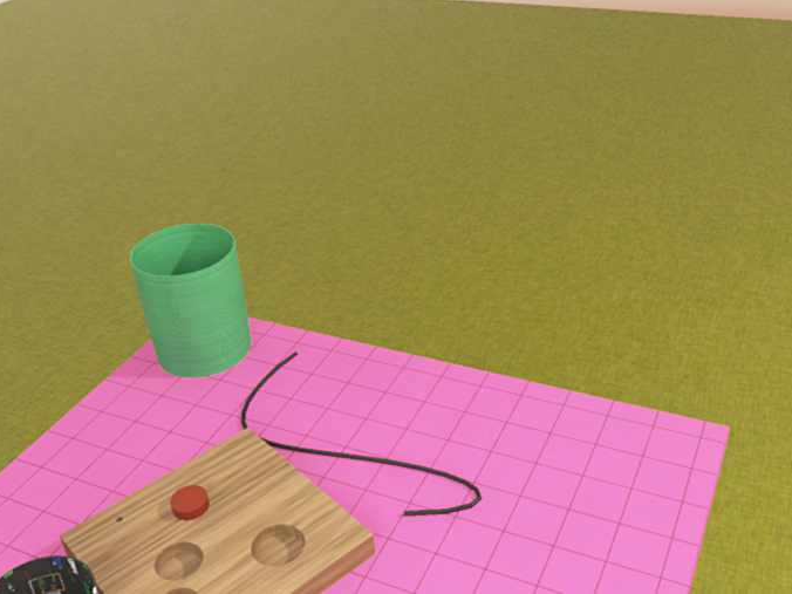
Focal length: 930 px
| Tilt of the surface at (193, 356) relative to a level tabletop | 88° |
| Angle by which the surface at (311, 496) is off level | 0° |
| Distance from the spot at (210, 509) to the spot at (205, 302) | 267 mm |
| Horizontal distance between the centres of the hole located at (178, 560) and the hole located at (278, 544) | 92 mm |
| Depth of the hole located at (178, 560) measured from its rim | 17 mm |
